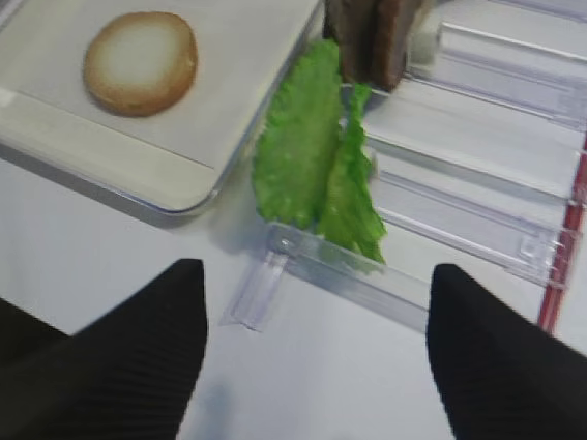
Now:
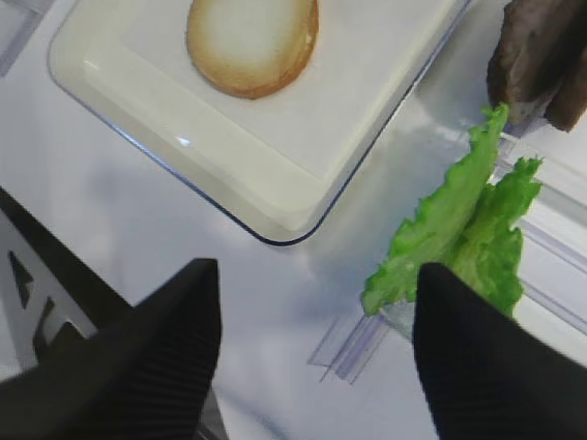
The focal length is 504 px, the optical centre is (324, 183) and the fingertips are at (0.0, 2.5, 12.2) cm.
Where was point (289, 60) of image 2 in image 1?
[175, 78]
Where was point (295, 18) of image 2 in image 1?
[177, 50]
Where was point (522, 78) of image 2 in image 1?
[346, 38]
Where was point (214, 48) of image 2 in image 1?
[109, 77]
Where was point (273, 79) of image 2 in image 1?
[163, 93]
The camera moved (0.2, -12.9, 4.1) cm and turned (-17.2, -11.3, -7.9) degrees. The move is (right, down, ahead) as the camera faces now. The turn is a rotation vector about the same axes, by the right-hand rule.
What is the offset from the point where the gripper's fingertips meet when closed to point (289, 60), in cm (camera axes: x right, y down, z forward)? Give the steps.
In image 1: (175, 78)
Lens distortion: small
With the camera's turn undone = (175, 78) rotated by (17.2, 11.3, 7.9) degrees = (295, -104)
Parallax in y = -104 − 60 = -164 px
Pixels from centre = -104 − 183 = -287 px
Depth = (focal length × move down − pixels from centre × move ahead) ÷ parallax = (504 × (-12.9) − (-287) × 4.1) ÷ (-164) = (-6501.6 − (-1176.7)) ÷ (-164) = -5324.9 ÷ (-164) = 32.5 cm
Right of the camera = (x − centre x) × depth ÷ focal length = (289 − 324) × 32.5 ÷ 504 = -2.3 cm
Down from the camera = (y − centre y) × depth ÷ focal length = (60 − 183) × 32.5 ÷ 504 = -7.9 cm
Offset = (right, down, depth) − fingertips = (-2.3, -7.9, 32.5) − (0.0, 2.5, 12.2) = (-2.3, -10.4, 20.3) cm
Between the fingers? no
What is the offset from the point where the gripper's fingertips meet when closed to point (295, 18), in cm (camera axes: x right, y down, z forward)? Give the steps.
In image 1: (177, 50)
Lens distortion: small
With the camera's turn undone = (177, 50) rotated by (17.2, 11.3, 7.9) degrees = (300, -138)
Parallax in y = -138 − 18 = -156 px
Pixels from centre = -138 − 183 = -321 px
Depth = (focal length × move down − pixels from centre × move ahead) ÷ parallax = (504 × (-12.9) − (-321) × 4.1) ÷ (-156) = (-6501.6 − (-1316.1)) ÷ (-156) = -5185.5 ÷ (-156) = 33.2 cm
Right of the camera = (x − centre x) × depth ÷ focal length = (295 − 324) × 33.2 ÷ 504 = -1.9 cm
Down from the camera = (y − centre y) × depth ÷ focal length = (18 − 183) × 33.2 ÷ 504 = -10.9 cm
Offset = (right, down, depth) − fingertips = (-1.9, -10.9, 33.2) − (0.0, 2.5, 12.2) = (-1.9, -13.4, 21.0) cm
Between the fingers? no
